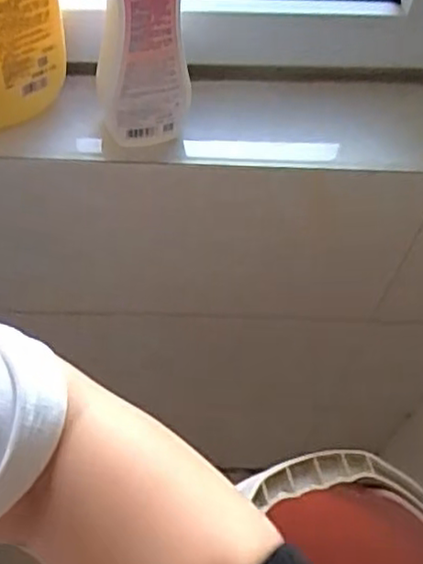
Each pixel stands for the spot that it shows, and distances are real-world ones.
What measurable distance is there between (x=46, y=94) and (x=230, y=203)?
0.221m

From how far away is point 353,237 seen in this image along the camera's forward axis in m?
0.766

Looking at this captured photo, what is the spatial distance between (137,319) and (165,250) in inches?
6.91

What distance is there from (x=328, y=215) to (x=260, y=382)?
14.81 inches

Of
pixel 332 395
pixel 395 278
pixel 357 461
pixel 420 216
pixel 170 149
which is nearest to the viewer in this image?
pixel 357 461

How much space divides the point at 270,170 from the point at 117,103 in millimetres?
165

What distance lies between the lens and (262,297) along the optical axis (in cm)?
87.5

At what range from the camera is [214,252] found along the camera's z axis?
2.625 feet

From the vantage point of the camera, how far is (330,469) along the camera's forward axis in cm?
50.1

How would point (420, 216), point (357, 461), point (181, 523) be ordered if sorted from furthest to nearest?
1. point (420, 216)
2. point (357, 461)
3. point (181, 523)

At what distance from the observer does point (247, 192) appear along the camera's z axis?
2.259 ft

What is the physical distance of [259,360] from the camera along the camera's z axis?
99.3 cm

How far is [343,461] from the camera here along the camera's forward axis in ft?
1.676

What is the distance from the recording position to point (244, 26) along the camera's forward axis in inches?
26.41

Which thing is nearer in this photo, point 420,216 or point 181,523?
point 181,523

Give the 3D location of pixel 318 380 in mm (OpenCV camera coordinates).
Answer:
(160, 145, 1032)

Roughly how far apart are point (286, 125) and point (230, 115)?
0.068 m

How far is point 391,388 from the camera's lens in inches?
41.96

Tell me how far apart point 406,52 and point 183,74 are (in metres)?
0.269

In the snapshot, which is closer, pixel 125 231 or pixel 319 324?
pixel 125 231

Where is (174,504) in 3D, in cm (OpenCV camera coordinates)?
(-1.5, 9.1, 28.4)

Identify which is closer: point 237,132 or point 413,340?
point 237,132

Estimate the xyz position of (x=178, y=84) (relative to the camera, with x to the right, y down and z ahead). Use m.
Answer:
(-0.030, -0.183, 0.602)
